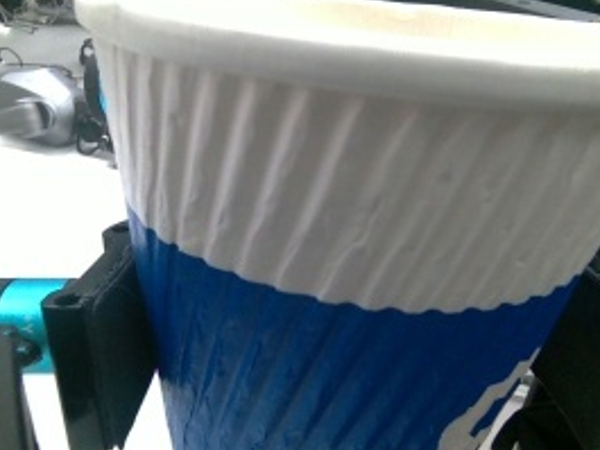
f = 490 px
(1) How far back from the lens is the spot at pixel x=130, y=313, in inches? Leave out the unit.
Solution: 3.1
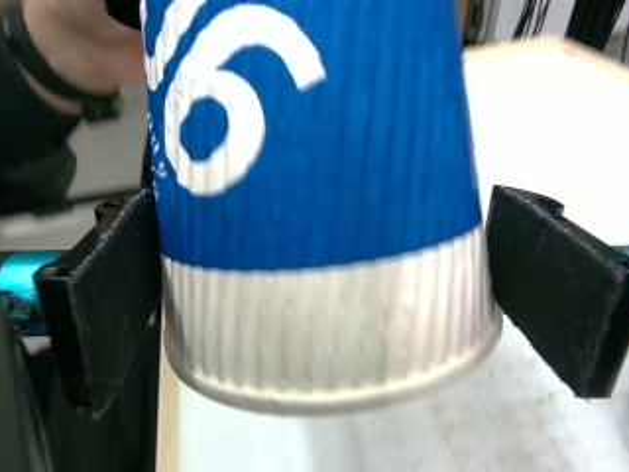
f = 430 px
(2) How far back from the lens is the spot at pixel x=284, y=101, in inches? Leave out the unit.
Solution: 2.7
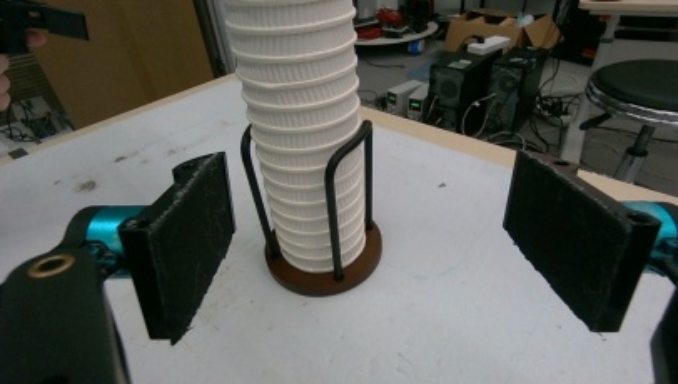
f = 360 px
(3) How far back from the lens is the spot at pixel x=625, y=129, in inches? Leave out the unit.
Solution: 65.6
